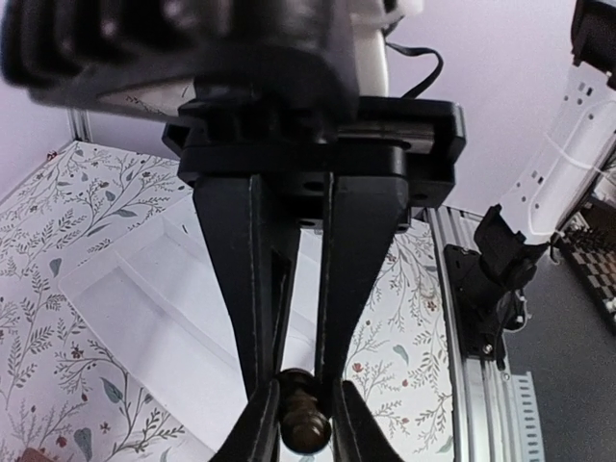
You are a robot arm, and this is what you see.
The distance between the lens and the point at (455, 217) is 57 cm.
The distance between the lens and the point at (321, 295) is 9 cm.
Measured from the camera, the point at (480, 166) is 53 cm away.
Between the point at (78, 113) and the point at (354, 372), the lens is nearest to the point at (354, 372).
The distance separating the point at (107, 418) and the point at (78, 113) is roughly 58 cm.
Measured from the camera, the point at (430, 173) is 10 cm away.
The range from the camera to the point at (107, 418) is 23 cm.
